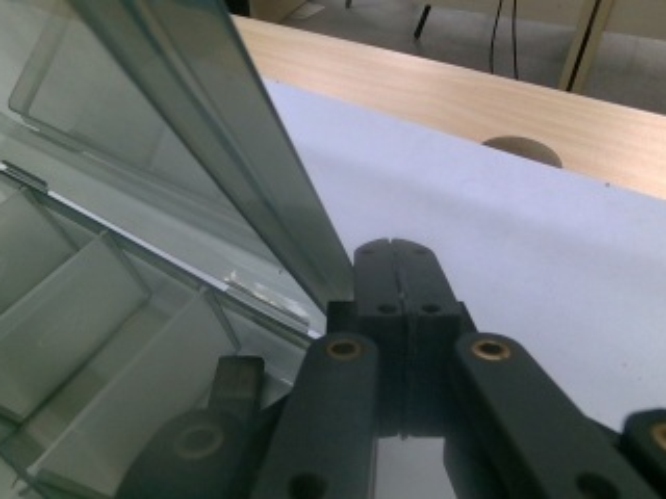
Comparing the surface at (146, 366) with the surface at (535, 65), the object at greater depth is the surface at (535, 65).
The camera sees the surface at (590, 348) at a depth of 0.158m.
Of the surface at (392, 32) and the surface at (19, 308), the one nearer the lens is the surface at (19, 308).
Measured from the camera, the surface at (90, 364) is 0.173m away.
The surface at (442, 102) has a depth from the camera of 0.298m.
